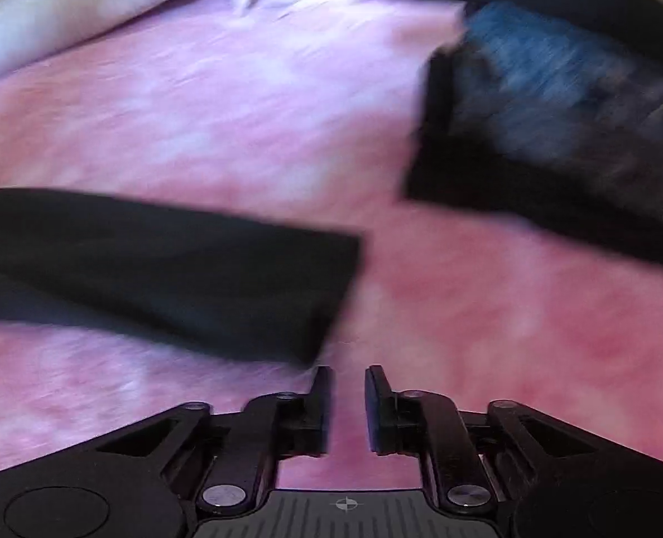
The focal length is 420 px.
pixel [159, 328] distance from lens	0.224 meters
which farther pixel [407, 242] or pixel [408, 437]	pixel [407, 242]
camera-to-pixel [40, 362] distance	0.216 meters
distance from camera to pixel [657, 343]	0.222 meters
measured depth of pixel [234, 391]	0.207 meters
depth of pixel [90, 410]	0.200 meters
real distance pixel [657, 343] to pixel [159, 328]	0.327 meters
